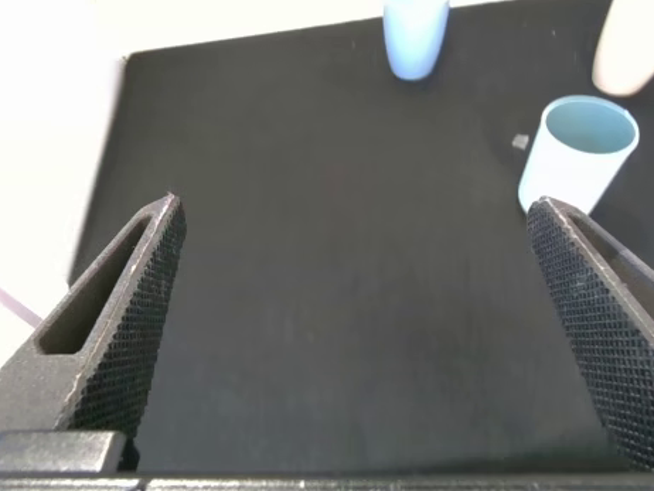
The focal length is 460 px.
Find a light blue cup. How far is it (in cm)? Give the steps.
Position in the image: (414, 29)
Edge pixels: (384, 31), (445, 31)
Span in pixels = 445 − 384 = 61 px
True span ≈ 6.9 cm
Distance = focal length × true span ÷ span in pixels = 460 × 6.9 ÷ 61 = 52.0 cm
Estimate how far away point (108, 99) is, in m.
0.609
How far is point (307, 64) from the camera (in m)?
0.627
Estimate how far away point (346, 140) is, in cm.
52.4
